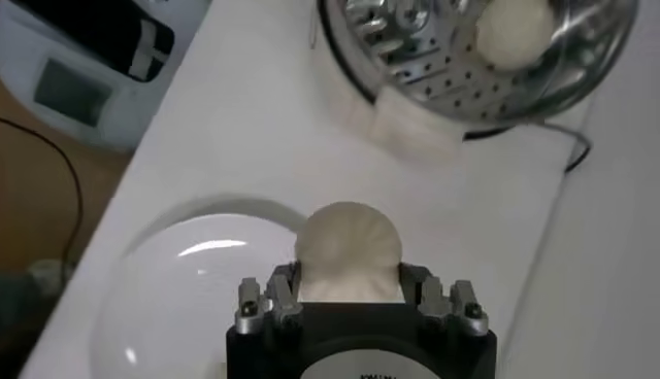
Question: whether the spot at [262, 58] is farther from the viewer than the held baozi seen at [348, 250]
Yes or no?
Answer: yes

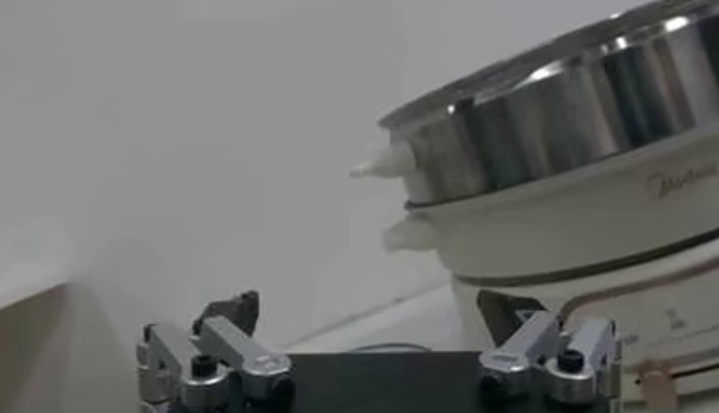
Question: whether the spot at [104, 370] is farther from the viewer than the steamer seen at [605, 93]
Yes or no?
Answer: yes

